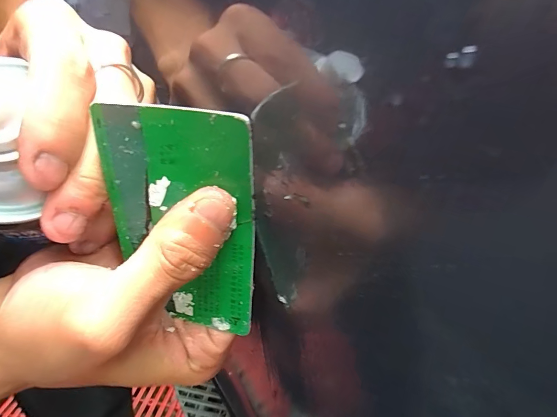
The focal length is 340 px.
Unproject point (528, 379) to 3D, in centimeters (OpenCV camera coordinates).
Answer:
(23.9, 16.4, 32.7)

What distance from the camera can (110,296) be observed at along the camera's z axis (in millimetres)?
104

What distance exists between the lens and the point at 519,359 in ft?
1.104

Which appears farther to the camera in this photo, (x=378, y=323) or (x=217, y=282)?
(x=378, y=323)

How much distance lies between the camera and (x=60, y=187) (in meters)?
0.110

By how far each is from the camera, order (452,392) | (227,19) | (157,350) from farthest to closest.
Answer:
(452,392) > (227,19) > (157,350)

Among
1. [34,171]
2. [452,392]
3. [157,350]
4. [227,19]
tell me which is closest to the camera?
[34,171]

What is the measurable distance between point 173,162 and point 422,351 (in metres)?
0.368

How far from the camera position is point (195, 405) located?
3.434 ft

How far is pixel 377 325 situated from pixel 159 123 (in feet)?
1.209

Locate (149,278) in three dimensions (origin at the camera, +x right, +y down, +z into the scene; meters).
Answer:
(-0.039, 0.021, 0.105)

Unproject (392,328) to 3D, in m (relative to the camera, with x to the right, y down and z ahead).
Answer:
(0.131, 0.139, 0.394)

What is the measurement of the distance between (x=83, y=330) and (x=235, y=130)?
0.073m

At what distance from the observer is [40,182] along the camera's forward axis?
0.347ft

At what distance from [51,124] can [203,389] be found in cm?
115.2

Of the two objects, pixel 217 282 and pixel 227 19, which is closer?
pixel 217 282

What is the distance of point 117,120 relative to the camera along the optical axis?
10.8 centimetres

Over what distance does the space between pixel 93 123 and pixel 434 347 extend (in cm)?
39.3

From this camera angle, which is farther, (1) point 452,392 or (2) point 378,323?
(2) point 378,323

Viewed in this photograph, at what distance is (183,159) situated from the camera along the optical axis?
11.1 cm

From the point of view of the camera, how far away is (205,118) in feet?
0.333

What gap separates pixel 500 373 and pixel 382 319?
12.1 centimetres

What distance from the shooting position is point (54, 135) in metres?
0.104
